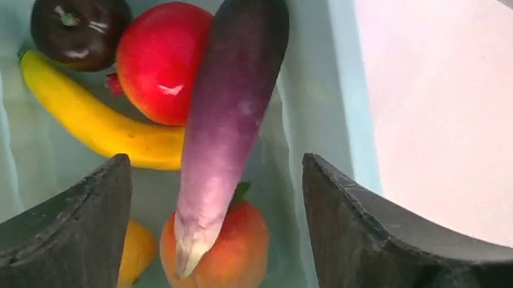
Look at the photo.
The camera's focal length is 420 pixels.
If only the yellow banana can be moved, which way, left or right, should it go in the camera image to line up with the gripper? Right
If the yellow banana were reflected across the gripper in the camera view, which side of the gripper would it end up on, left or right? Right
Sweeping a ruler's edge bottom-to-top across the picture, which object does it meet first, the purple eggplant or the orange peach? The orange peach
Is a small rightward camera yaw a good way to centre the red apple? No
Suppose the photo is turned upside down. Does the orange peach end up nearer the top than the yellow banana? Yes
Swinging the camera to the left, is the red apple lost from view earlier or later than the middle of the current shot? Later
